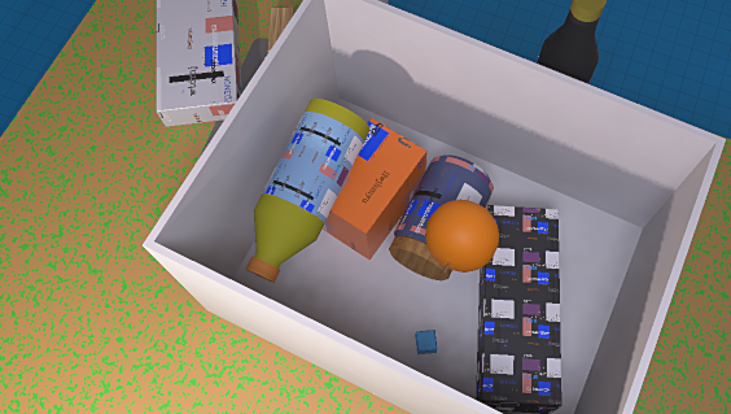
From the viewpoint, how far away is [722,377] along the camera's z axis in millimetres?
767

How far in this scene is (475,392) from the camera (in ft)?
2.530

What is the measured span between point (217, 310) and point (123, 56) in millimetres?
372

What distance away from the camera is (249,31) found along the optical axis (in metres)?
0.953

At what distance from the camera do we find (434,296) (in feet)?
2.658

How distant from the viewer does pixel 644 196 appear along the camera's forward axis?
2.503 ft

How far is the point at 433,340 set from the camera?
77.2 centimetres

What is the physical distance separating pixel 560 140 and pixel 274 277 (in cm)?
31.6

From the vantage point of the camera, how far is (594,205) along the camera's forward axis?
835 mm

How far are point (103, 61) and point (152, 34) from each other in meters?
0.069

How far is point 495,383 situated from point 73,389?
436mm

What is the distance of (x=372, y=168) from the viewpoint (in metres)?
0.772

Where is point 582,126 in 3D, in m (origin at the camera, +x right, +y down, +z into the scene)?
(0.209, -0.077, 0.703)

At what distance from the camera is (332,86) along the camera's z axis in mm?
862

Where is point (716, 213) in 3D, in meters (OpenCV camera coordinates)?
(0.401, 0.008, 0.832)

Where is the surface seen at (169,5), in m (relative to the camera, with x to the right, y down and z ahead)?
(-0.243, -0.249, 0.925)
